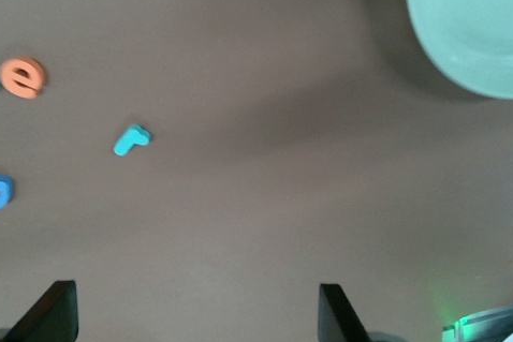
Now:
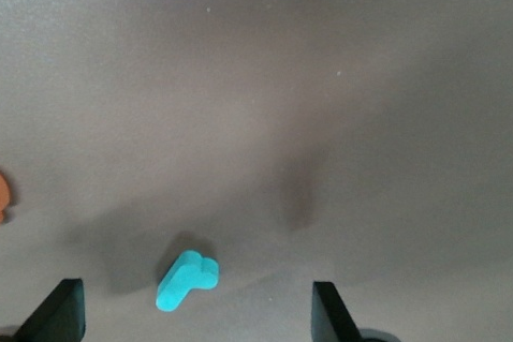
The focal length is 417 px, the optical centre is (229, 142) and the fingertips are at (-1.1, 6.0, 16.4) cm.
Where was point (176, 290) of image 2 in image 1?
[125, 143]
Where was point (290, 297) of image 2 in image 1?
[194, 161]
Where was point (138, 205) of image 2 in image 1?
[111, 94]
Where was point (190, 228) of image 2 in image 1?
[137, 112]
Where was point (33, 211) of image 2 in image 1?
[57, 89]
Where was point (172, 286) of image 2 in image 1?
[123, 141]
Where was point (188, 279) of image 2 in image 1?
[133, 138]
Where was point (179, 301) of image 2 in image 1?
[127, 150]
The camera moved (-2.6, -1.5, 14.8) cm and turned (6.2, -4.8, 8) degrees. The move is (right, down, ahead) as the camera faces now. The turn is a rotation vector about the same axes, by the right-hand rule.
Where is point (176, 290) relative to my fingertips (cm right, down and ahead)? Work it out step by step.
Same point in image 1: (125, 143)
Lens distortion: small
With the camera's turn undone = (125, 143) rotated by (-6.2, 4.8, -8) degrees = (165, 200)
Disparity in y = 200 − 290 = -90 px
Pixels from centre = 200 − 142 = 58 px
Depth = (focal length × move down − pixels from centre × move ahead) / disparity = (417 × (-1.5) − 58 × 14.8) / (-90) = (-625.5 − 858.4) / (-90) = -1483.9 / (-90) = 16.5 cm
Right of the camera = (x − centre x) × depth / focal length = (176 − 229) × 16.5 / 417 = -2.1 cm
Down from the camera = (y − centre y) × depth / focal length = (290 − 142) × 16.5 / 417 = 5.9 cm
From the fingertips = (right, down, depth) − fingertips = (-2.1, 5.9, 16.5) − (-1.1, 6.0, 16.4) = (-1.0, -0.1, 0.1) cm
If I closed now, would that point be between the fingertips? yes
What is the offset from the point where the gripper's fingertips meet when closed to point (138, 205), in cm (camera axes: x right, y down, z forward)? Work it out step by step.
Same point in image 1: (111, 94)
Lens distortion: small
With the camera's turn undone = (111, 94) rotated by (-6.2, 4.8, -8) degrees = (146, 154)
Disparity in y = 154 − 205 = -51 px
Pixels from centre = 154 − 142 = 12 px
Depth = (focal length × move down − pixels from centre × move ahead) / disparity = (417 × (-1.5) − 12 × 14.8) / (-51) = (-625.5 − 177.6) / (-51) = -803.1 / (-51) = 15.7 cm
Right of the camera = (x − centre x) × depth / focal length = (138 − 229) × 15.7 / 417 = -3.4 cm
Down from the camera = (y − centre y) × depth / focal length = (205 − 142) × 15.7 / 417 = 2.4 cm
From the fingertips = (right, down, depth) − fingertips = (-3.4, 2.4, 15.7) − (-1.1, 6.0, 16.4) = (-2.3, -3.6, -0.7) cm
If I closed now, would that point be between the fingertips? no
